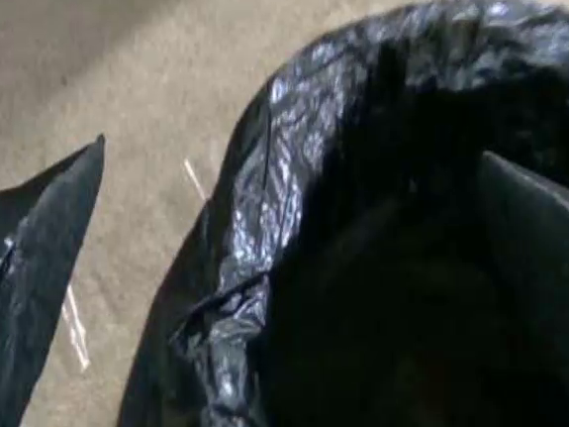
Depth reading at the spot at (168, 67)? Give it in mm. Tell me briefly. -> Roughly 475 mm from the viewpoint.
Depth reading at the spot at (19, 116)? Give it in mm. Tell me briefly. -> Roughly 407 mm from the viewpoint.
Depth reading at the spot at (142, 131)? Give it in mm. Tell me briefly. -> Roughly 436 mm from the viewpoint.
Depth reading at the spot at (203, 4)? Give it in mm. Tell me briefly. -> Roughly 528 mm from the viewpoint.
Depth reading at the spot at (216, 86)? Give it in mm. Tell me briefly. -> Roughly 483 mm from the viewpoint.
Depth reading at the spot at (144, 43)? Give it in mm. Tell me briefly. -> Roughly 481 mm from the viewpoint.
